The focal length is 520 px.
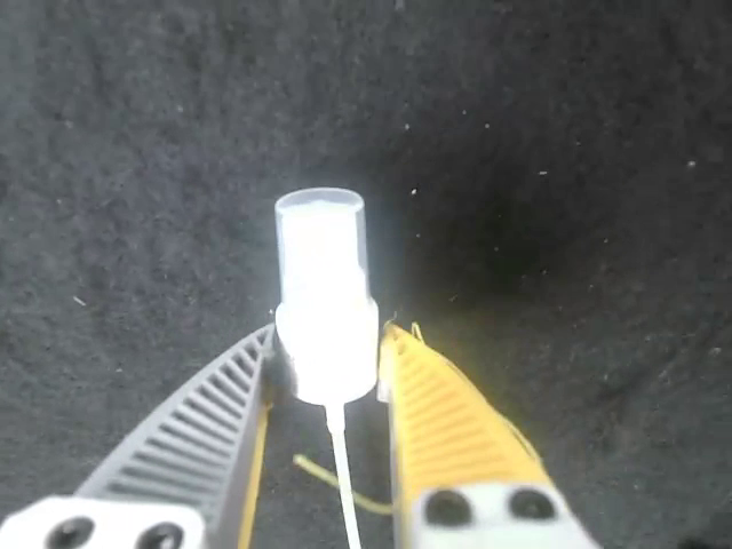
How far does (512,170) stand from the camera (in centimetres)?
11.4

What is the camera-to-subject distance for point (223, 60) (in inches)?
3.98

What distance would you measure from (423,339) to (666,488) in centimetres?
9.9

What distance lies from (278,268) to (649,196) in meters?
0.09

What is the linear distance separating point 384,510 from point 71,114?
0.14 metres

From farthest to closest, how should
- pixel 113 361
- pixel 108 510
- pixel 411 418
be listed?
pixel 113 361, pixel 411 418, pixel 108 510

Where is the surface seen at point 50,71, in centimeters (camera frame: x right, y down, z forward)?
(-5.8, -3.8, 10.0)

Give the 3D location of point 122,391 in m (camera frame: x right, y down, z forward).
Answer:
(-0.060, 0.032, 0.136)

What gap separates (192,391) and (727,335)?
0.14m

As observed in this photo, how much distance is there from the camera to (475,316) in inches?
5.14

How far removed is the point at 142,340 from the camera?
129 millimetres

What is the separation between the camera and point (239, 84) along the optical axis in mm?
103

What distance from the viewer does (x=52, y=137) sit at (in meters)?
0.11

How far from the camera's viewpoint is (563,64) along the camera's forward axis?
4.13 inches

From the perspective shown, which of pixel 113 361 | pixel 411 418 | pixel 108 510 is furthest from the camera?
pixel 113 361

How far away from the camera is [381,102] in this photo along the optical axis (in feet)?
0.35

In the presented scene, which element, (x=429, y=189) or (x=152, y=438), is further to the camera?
(x=429, y=189)

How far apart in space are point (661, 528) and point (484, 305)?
11.1 cm

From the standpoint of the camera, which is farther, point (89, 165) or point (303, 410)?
point (303, 410)

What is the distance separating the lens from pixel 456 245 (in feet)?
0.40

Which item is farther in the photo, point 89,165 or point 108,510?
point 89,165

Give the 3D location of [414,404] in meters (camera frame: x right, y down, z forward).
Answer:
(0.012, 0.026, 0.100)

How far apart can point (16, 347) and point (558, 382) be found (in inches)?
5.49
